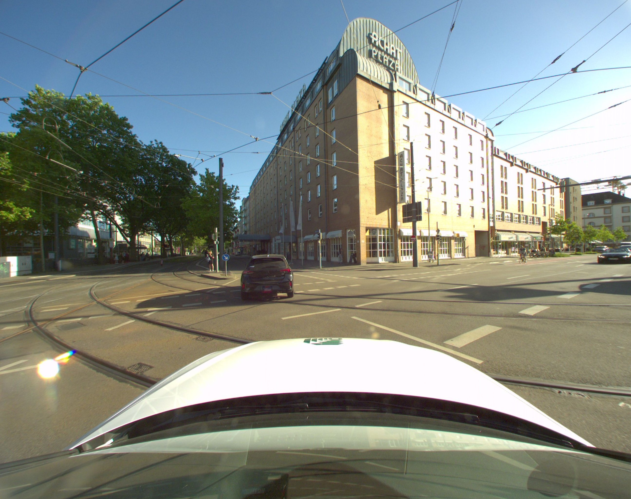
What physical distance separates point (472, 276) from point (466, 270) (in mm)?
4904

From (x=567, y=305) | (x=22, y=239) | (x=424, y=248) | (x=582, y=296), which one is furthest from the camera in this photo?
(x=22, y=239)

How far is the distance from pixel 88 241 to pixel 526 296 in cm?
10520

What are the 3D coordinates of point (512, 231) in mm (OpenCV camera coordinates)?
(36133, -3106, 44363)

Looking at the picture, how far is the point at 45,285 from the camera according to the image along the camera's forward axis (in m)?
14.4

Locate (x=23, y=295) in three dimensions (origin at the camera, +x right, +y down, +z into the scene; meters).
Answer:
(-13.61, 2.12, 10.82)

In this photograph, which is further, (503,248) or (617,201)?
(617,201)

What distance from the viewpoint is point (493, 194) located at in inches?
1596

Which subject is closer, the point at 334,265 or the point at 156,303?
the point at 156,303

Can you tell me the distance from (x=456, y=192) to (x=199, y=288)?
3572cm

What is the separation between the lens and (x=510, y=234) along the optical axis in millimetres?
42140

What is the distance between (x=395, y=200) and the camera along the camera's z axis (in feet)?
87.4

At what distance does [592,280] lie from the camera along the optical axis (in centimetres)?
982

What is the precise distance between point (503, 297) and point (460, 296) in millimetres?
1103

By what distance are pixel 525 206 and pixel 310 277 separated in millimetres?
54650

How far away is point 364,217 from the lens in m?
24.2

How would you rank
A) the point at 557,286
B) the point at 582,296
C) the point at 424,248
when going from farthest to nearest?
the point at 424,248 > the point at 557,286 > the point at 582,296

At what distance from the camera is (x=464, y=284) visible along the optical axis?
9876 millimetres

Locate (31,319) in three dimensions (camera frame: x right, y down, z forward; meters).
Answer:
(-7.70, 1.89, 6.30)

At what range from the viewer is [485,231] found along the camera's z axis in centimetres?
3986

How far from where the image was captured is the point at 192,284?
40.2 feet

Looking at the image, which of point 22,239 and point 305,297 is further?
point 22,239

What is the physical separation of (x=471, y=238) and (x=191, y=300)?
128 ft
